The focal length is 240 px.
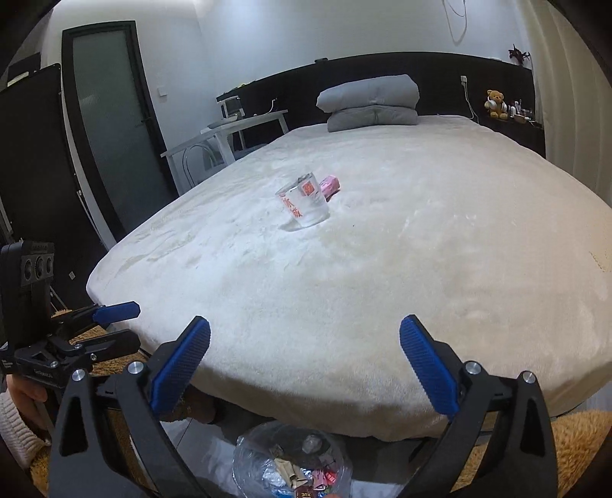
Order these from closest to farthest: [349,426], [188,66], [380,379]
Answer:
1. [380,379]
2. [349,426]
3. [188,66]

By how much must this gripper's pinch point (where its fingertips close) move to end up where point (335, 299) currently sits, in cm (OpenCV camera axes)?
(3.3, 1.2, 11.7)

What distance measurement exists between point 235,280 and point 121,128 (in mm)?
1614

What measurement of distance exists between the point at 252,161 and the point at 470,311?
1068mm

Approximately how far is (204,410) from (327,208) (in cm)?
58.3

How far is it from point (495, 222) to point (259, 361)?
37.2cm

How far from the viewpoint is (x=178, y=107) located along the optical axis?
1470mm

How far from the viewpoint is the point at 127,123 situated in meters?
1.082

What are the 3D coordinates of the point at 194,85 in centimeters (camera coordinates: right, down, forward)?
(-100.2, -154.9, 157.1)

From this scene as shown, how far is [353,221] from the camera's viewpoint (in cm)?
35.2

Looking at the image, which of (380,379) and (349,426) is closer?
(380,379)

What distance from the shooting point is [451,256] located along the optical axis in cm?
23.7

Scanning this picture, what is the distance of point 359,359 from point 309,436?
45.2 centimetres

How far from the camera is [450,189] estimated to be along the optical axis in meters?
0.373

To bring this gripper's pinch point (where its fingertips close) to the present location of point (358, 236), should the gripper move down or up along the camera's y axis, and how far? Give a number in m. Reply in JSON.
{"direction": "up", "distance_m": 0.060}

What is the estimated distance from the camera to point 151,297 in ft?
1.110

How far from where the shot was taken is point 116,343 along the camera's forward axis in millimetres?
116

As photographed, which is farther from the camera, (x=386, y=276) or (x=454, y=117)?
(x=454, y=117)

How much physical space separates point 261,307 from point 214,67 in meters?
2.575

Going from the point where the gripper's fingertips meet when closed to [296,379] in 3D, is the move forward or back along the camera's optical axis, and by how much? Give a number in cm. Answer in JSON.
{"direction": "forward", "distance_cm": 8.0}

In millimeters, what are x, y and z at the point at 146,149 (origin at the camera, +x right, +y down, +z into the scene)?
(-1130, -752, 1285)

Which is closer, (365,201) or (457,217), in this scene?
(457,217)

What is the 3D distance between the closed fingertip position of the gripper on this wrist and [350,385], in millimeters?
111

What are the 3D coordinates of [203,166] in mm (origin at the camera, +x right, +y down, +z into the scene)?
(-816, -712, 1698)

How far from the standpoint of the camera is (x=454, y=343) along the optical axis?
0.564 ft

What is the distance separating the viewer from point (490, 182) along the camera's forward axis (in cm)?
36.1

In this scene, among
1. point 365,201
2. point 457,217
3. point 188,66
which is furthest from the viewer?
point 188,66
